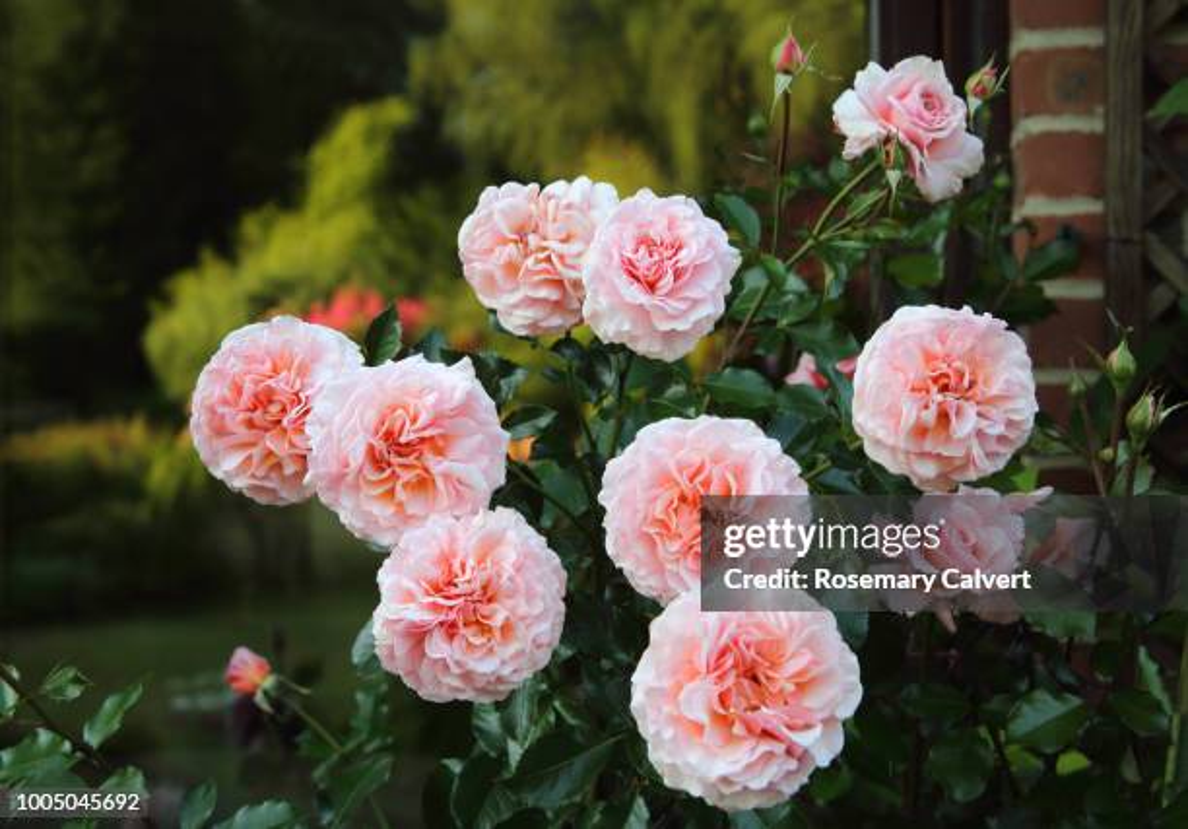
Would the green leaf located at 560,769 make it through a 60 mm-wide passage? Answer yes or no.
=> Yes
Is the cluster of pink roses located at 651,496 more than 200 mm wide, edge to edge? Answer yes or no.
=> Yes
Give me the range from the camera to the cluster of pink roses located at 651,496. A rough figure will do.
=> Around 876 mm
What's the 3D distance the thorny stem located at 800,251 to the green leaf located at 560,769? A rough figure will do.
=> Around 283 mm
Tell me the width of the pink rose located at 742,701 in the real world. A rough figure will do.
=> Around 93 mm
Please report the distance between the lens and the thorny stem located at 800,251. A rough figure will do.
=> Around 1022 mm
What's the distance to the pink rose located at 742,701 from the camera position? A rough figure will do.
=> Around 834 mm
